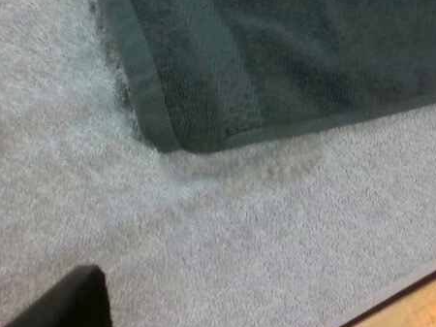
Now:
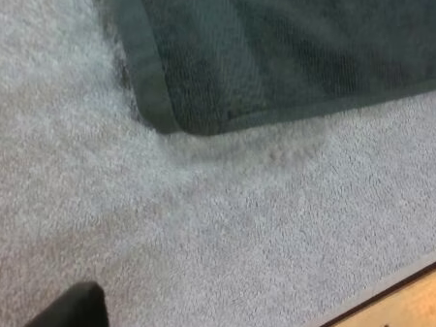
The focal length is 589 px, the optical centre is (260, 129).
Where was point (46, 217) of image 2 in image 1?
[53, 234]
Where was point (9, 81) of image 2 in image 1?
[17, 105]
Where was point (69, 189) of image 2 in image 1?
[74, 207]
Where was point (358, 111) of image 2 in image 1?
[353, 126]
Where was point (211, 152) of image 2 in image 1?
[211, 169]
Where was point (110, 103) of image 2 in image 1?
[113, 124]
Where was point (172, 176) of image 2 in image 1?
[174, 192]
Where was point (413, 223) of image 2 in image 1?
[410, 234]
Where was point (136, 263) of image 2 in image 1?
[140, 277]
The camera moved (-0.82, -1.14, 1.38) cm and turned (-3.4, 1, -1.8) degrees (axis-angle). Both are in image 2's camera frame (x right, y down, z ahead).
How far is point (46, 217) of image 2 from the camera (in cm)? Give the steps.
Same point in image 1: (53, 234)
Lens distortion: small
Without the rotation = (53, 234) rotated by (3.4, -1, 1.8) degrees = (41, 192)
Shift in y = 192 - 217 = -25 px
Pixels from centre = 192 - 129 = 63 px
Depth = (focal length · move down - pixels from centre · move ahead) / shift = (589 · (-1.14) - 63 · 1.38) / (-25) = (-671.46 - 86.94) / (-25) = -758.4 / (-25) = 30.3 cm
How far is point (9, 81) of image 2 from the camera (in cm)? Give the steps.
Same point in image 1: (17, 105)
Lens distortion: small
Without the rotation = (17, 105) rotated by (3.4, -1, 1.8) degrees = (5, 62)
Shift in y = 62 - 81 = -19 px
Pixels from centre = 62 - 129 = -67 px
Depth = (focal length · move down - pixels from centre · move ahead) / shift = (589 · (-1.14) - (-67) · 1.38) / (-19) = (-671.46 - (-92.46)) / (-19) = -579 / (-19) = 30.5 cm
